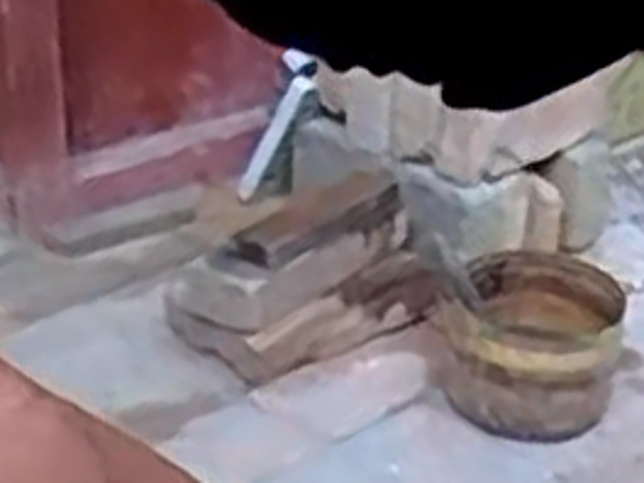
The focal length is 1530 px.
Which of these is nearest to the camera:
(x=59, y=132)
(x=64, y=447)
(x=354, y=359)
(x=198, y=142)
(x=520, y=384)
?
(x=64, y=447)

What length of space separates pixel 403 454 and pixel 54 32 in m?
0.596

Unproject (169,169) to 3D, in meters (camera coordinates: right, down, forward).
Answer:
(-0.175, -0.083, 1.835)

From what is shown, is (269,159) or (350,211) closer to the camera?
(350,211)

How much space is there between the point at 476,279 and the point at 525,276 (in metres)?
0.047

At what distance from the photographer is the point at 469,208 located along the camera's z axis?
157.8 centimetres

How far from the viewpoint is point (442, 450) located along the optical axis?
1.336m

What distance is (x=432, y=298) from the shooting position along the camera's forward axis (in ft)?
5.142

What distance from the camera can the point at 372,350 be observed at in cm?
149.8

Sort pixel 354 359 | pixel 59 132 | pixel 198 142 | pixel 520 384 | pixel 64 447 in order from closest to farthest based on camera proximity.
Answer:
pixel 64 447 < pixel 520 384 < pixel 354 359 < pixel 59 132 < pixel 198 142

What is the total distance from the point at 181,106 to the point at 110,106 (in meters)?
0.116

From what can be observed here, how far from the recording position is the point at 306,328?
1462 mm

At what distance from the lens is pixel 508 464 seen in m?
1.319

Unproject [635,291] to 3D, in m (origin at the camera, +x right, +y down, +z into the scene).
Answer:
(0.345, 0.054, 1.665)

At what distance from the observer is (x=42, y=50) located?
161.2 centimetres

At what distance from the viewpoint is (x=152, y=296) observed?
1558 millimetres

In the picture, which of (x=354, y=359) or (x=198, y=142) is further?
(x=198, y=142)

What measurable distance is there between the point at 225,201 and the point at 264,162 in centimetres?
8.8

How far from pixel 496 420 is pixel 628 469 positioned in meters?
0.127

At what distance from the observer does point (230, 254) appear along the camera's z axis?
1.427m

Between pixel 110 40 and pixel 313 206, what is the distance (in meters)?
0.354

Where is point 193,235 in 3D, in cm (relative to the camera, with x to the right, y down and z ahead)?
(-13.8, -0.6, 172.1)

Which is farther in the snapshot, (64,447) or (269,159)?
(269,159)
